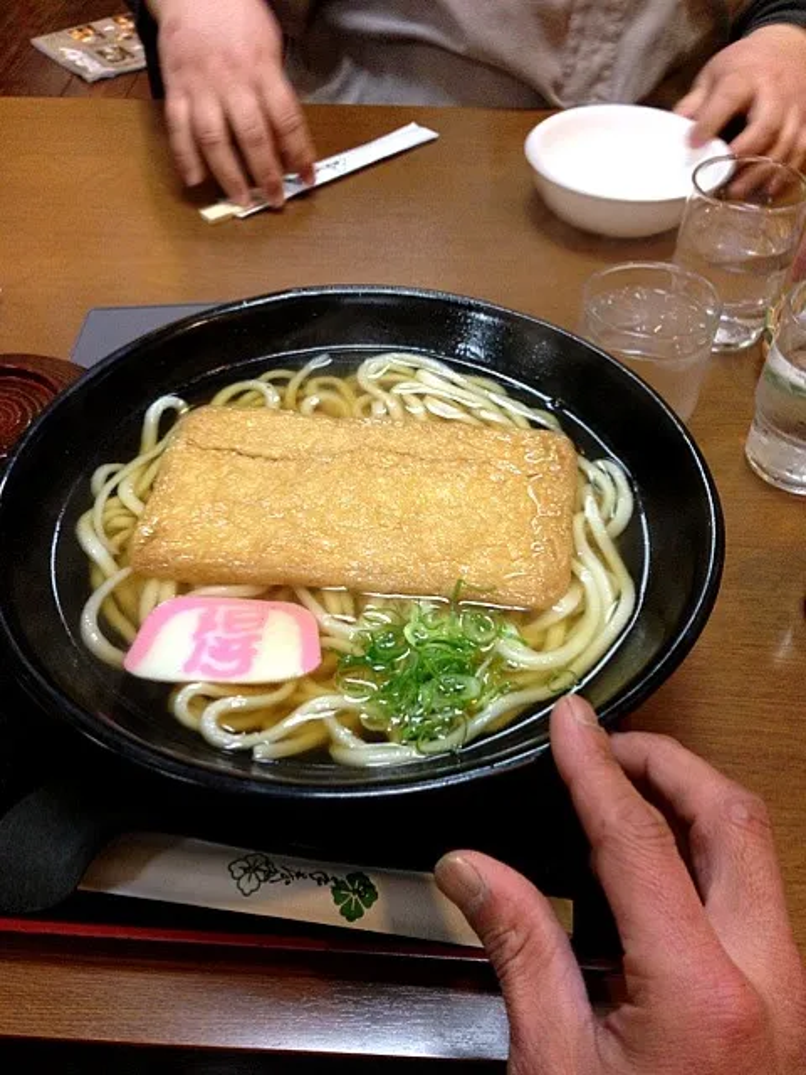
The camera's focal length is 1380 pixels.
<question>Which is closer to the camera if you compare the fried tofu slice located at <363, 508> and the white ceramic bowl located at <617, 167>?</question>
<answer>fried tofu slice</answer>
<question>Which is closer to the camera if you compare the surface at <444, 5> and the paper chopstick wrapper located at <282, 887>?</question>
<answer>paper chopstick wrapper located at <282, 887></answer>
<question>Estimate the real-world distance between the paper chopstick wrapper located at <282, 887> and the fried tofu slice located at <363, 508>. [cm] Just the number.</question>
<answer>15.8</answer>
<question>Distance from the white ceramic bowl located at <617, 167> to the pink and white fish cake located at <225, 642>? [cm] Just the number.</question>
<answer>43.6</answer>
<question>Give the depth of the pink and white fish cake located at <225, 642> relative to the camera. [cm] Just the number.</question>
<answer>52.8</answer>
